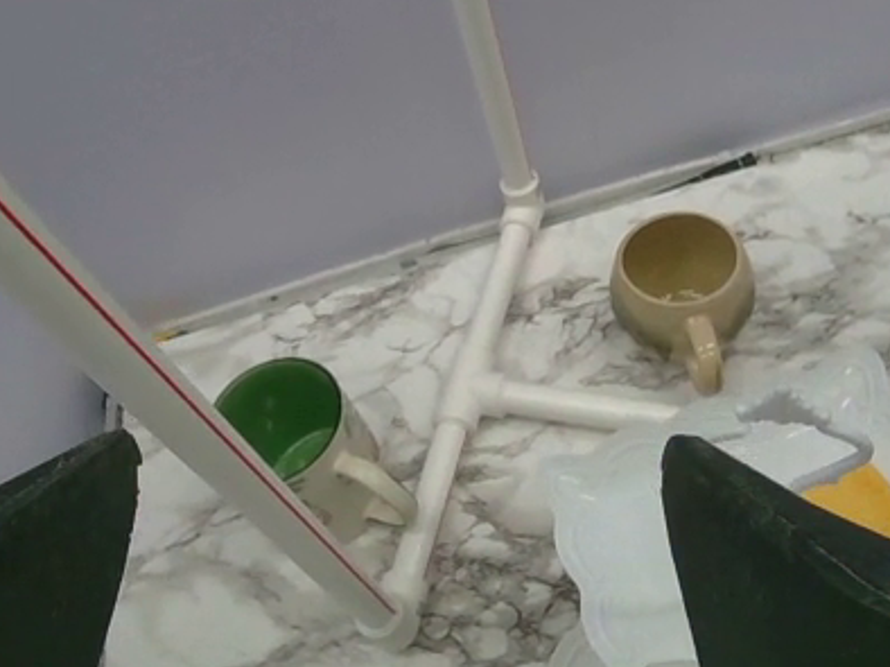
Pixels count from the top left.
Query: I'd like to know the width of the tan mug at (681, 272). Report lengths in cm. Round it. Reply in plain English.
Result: The tan mug at (681, 272) measures 10 centimetres across.
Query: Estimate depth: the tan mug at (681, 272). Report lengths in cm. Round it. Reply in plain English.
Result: The distance between the lens and the tan mug at (681, 272) is 67 centimetres.
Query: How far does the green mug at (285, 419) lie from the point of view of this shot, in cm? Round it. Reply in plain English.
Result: The green mug at (285, 419) is at a depth of 66 centimetres.
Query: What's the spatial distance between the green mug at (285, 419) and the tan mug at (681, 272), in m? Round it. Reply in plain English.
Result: The 3D distance between the green mug at (285, 419) and the tan mug at (681, 272) comes to 0.31 metres.
